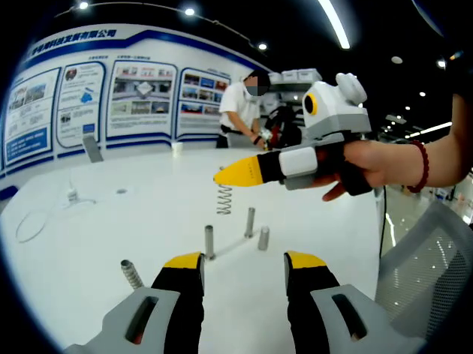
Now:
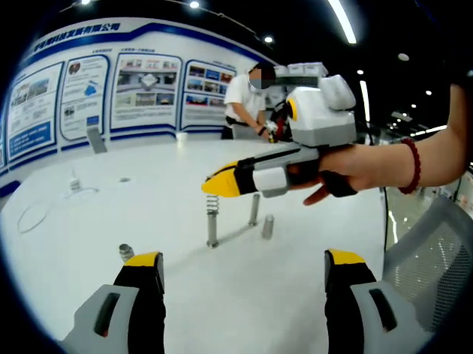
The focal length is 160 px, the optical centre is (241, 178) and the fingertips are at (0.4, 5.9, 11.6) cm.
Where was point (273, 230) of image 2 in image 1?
[268, 241]
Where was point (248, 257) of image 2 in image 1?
[245, 269]
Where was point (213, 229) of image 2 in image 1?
[210, 242]
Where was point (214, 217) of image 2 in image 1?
[211, 231]
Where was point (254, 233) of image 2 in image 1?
[251, 245]
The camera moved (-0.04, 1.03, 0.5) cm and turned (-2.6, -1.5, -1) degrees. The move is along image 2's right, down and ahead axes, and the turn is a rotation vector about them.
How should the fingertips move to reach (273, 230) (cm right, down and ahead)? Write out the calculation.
Match in image 1: (268, 241)
Lens distortion: small
Without the rotation = (268, 241) rotated by (2.6, 1.5, 1) degrees = (271, 234)
Disparity in y = 234 - 230 = 4 px, too small to triangulate
Depth by eye ≈ 26.4 cm
Right of the camera ≈ 5.6 cm
Down from the camera ≈ 9.0 cm
Offset = (right, down, depth) - fingertips = (5.6, 9.0, 26.4) - (0.4, 5.9, 11.6) = (5.2, 3.1, 14.8) cm
Between the fingers? no
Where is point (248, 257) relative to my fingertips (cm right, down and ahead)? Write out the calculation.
Match in image 1: (245, 269)
Lens distortion: too large to triangulate
Depth by eye ≈ 20.1 cm
Right of the camera ≈ 1.0 cm
Down from the camera ≈ 10.9 cm
Offset = (right, down, depth) - fingertips = (1.0, 10.9, 20.1) - (0.4, 5.9, 11.6) = (0.6, 5.0, 8.5) cm
Between the fingers? no
